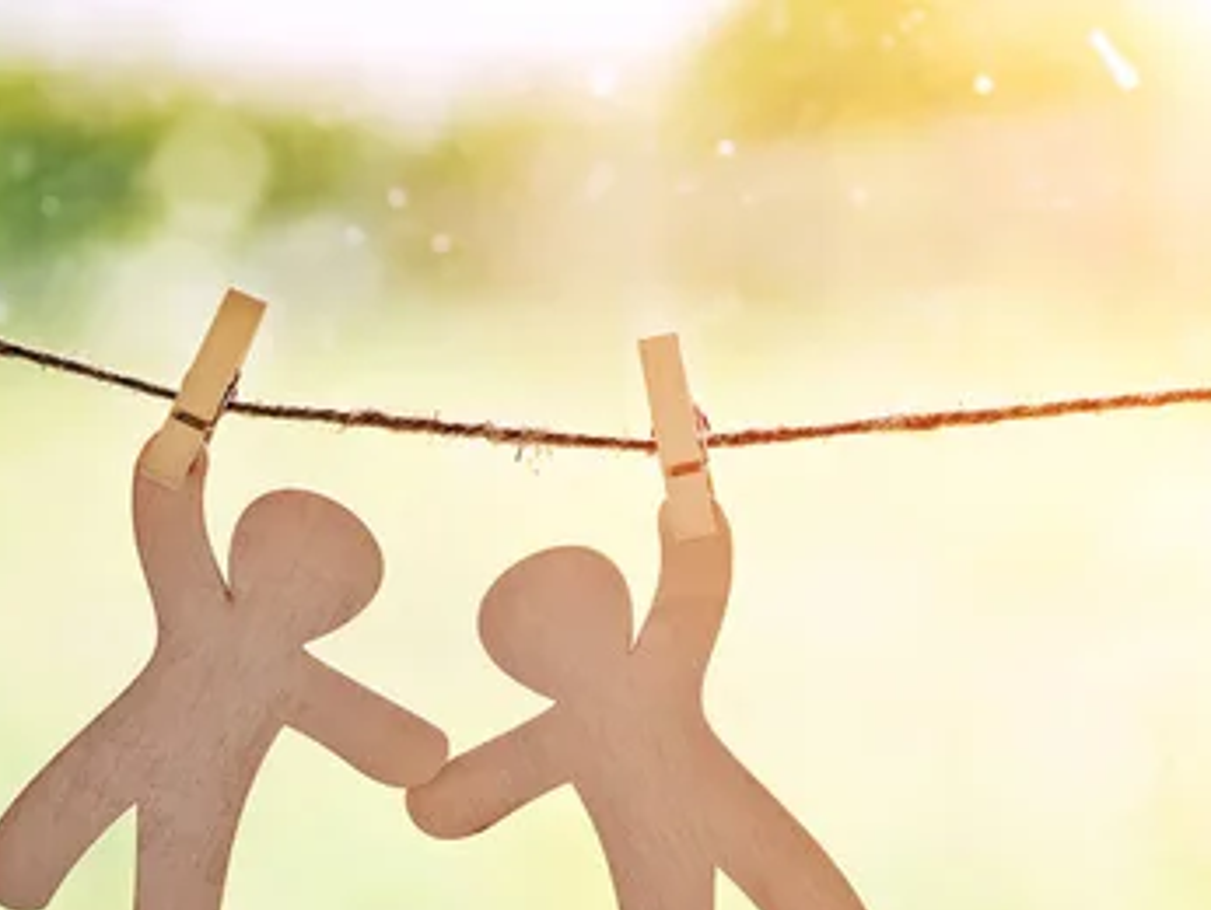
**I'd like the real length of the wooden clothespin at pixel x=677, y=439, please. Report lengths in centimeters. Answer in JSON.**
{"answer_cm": 3.5}

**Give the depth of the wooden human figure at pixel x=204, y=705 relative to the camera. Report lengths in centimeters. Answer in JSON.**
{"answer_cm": 54.0}

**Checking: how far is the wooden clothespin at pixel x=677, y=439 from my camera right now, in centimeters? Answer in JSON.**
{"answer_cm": 53.0}

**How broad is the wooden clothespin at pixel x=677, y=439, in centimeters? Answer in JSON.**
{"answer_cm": 0.7}

